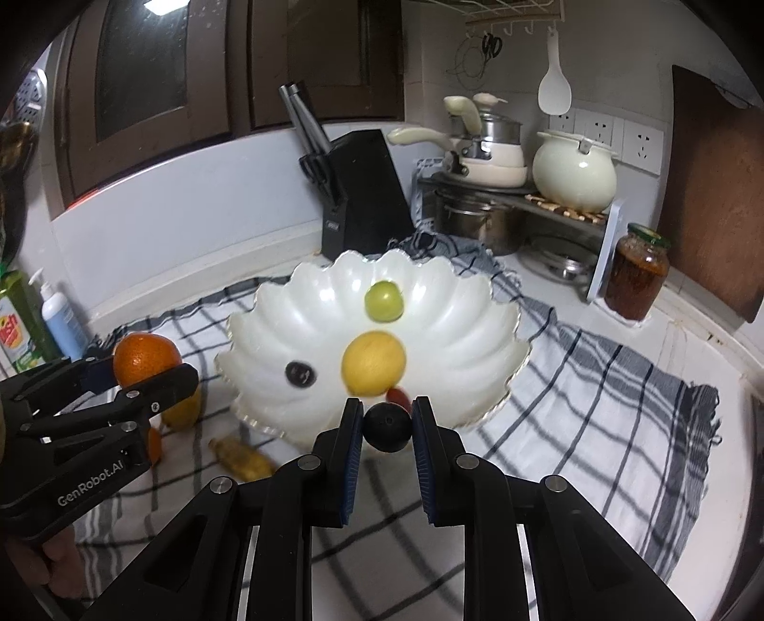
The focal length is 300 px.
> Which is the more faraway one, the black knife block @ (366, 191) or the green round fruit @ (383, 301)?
The black knife block
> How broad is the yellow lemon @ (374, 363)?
About 0.056 metres
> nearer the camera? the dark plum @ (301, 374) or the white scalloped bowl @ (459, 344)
The dark plum
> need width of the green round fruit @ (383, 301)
About 0.046 metres
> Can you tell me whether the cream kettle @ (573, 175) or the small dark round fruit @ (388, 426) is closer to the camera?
The small dark round fruit
